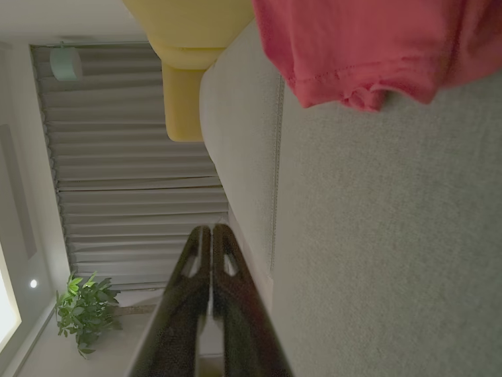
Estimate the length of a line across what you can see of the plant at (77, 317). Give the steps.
Actual span ≈ 69.4 cm
Edges: (59, 334), (112, 289)
Span in pixels = √((112 - 59)² + (334 - 289)²) = 70 px
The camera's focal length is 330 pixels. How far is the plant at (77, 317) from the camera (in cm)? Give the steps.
Distance = focal length · actual span / span in pixels = 330 · 69.4 / 70 = 327.2 cm
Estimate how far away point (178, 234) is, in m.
4.05
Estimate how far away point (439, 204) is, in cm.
14.1
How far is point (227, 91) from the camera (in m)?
0.93
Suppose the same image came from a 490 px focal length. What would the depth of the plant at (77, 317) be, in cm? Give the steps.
Distance = focal length · actual span / span in pixels = 490 · 69.4 / 70 = 485.8 cm
